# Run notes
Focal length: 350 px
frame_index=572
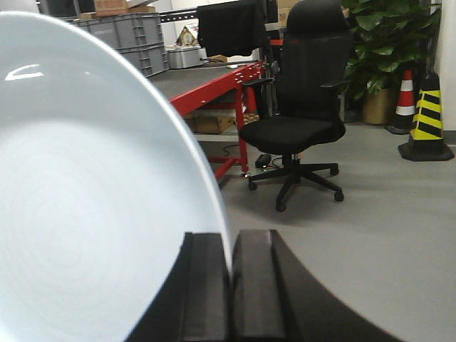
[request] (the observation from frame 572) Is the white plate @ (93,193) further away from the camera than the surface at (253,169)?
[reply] No
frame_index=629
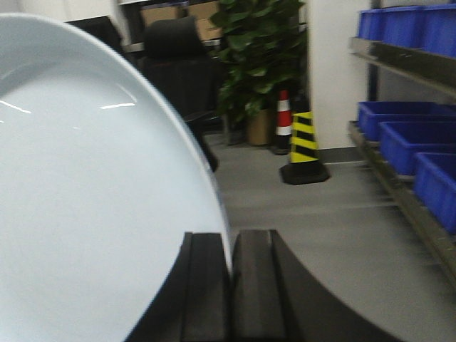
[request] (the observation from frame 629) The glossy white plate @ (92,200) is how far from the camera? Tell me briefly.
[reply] Somewhere near 0.16 m.
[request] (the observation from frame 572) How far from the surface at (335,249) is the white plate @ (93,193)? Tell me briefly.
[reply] Close to 1.74 m.
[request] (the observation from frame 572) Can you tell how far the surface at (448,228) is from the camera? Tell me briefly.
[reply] About 1.73 m.
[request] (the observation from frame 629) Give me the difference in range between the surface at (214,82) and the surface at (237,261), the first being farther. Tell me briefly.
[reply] 1.83 m behind.
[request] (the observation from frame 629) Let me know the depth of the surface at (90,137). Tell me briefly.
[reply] I'd estimate 0.16 m.
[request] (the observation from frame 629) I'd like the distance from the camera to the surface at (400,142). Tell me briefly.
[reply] About 1.65 m from the camera.
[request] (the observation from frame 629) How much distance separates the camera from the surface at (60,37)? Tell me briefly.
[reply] Somewhere near 0.15 m.
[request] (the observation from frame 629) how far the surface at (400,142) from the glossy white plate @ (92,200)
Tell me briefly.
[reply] Estimated: 1.72 m.
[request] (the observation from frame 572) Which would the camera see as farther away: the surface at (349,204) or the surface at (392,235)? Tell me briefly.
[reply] The surface at (349,204) is deeper.
